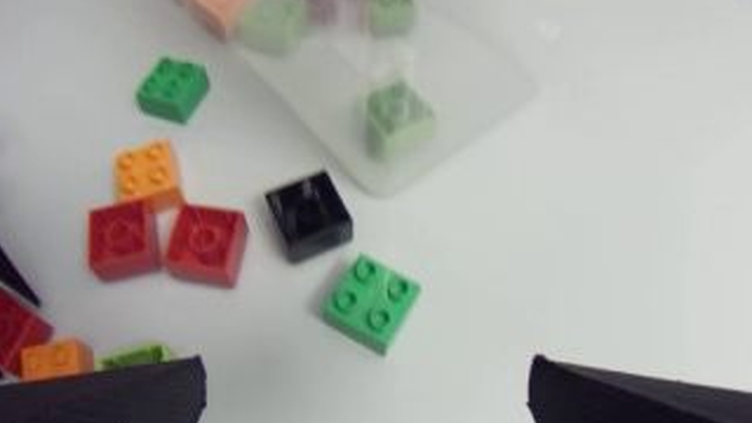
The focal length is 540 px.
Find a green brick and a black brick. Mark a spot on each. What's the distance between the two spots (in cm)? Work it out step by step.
Green brick: pixel (374, 299), depth: about 22.7 cm
Black brick: pixel (309, 210), depth: about 24.8 cm
Gap across the image: about 5.0 cm
Depth gap = 24.8 - 22.7 = 2.1 cm
Total distance = sqrt(gap across the image^2 + depth gap^2) = sqrt(5.0^2 + 2.1^2) = 5.4 cm
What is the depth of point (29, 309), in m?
0.235
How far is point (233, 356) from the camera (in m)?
0.232
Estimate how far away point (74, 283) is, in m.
0.244
